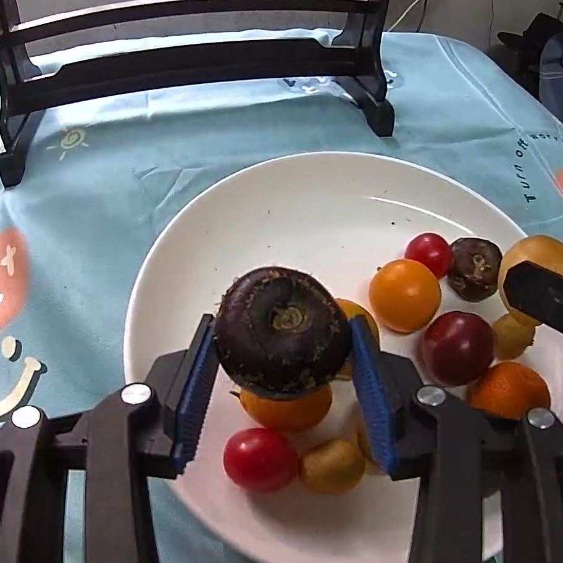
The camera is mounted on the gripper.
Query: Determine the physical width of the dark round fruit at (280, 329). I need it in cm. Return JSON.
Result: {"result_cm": 4.0}
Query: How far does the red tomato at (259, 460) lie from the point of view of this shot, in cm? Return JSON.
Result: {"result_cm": 12.7}
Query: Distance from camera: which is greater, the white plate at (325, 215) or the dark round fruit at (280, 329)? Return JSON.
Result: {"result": "white plate"}
